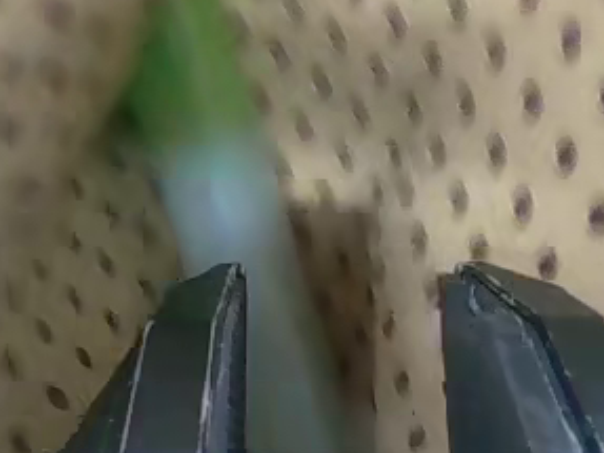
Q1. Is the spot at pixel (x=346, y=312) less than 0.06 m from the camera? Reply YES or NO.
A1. NO

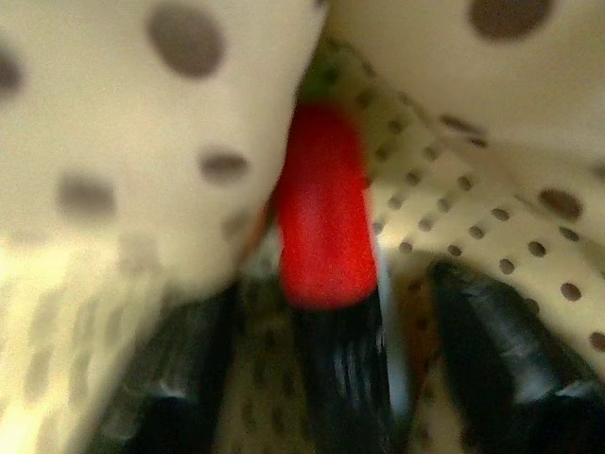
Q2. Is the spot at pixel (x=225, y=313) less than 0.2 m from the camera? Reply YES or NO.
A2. YES

